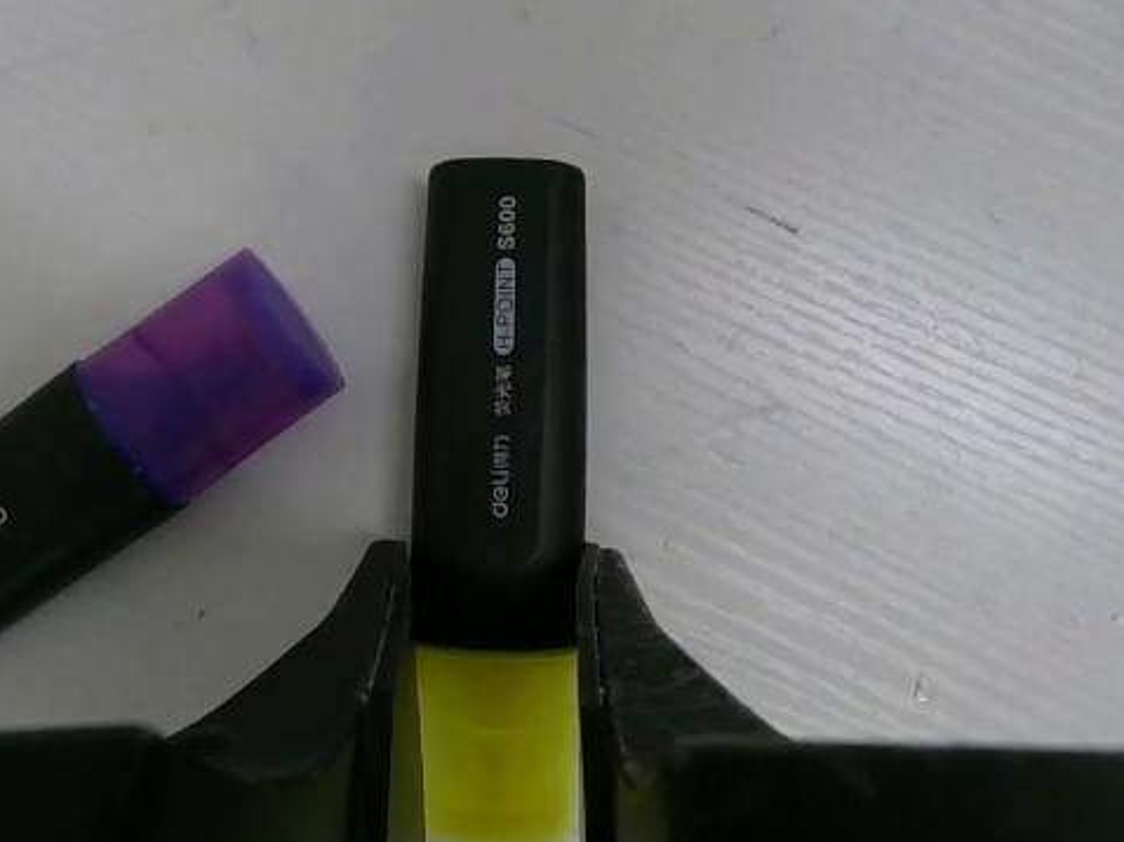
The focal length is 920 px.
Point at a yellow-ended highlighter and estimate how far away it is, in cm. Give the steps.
Location: (499, 452)
Edges: (415, 502), (584, 502)
Apparent size = 584 - 415 = 169 px
Physical size ≈ 2.6 cm
Depth = focal length · physical size / apparent size = 920 · 2.6 / 169 = 14.2 cm
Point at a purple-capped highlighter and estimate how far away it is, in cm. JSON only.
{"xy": [149, 422], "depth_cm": 13.6}
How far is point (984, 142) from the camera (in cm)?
15.0
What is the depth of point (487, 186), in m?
0.139
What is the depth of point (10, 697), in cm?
15.3
